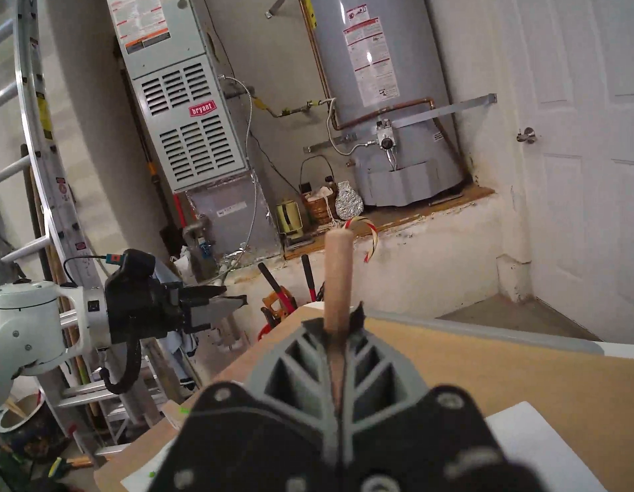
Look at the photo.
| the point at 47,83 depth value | 1.19 meters |
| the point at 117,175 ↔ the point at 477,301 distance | 2.02 meters |
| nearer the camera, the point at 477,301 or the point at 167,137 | the point at 167,137 |
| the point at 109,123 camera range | 1.55 meters |
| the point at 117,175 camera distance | 1.52 meters |
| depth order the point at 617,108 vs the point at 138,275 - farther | the point at 617,108 |
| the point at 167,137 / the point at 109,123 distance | 0.48 meters |
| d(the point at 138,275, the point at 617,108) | 1.32 meters |
